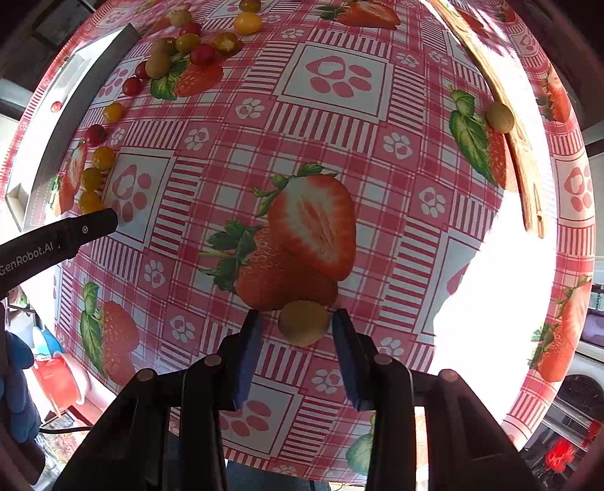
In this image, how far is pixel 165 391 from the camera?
64 mm

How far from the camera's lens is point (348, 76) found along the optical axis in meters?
0.12

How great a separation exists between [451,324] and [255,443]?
0.16 m

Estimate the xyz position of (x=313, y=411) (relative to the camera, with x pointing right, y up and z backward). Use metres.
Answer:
(0.011, -0.098, -0.125)

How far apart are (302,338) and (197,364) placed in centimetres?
5.2

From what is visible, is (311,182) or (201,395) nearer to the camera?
(201,395)

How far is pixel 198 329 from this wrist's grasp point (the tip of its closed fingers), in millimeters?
62

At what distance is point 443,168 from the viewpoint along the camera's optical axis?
118 millimetres

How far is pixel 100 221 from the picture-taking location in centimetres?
12.1

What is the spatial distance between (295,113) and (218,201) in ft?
0.24

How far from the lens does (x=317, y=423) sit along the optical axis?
124 mm

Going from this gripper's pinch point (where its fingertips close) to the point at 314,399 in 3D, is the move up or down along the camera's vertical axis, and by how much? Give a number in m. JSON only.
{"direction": "down", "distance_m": 0.051}

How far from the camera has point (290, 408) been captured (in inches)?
4.94

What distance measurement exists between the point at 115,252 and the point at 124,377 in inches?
4.11

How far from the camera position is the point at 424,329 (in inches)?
4.73

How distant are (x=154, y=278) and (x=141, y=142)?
0.11 meters

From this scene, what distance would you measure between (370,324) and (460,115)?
164 millimetres

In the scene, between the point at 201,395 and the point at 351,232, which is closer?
the point at 201,395

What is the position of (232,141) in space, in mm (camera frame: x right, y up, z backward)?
(-40, 72, -128)

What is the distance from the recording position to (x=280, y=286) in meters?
0.13

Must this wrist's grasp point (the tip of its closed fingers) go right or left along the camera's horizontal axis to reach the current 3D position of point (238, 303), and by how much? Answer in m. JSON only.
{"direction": "left", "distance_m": 0.034}

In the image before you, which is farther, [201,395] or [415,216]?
[415,216]

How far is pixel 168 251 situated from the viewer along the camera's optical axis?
13.1cm

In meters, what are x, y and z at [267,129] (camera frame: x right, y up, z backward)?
(-0.018, 0.078, -0.127)

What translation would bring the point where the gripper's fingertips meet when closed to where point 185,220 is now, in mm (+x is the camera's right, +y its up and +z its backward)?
(-69, 60, -1)
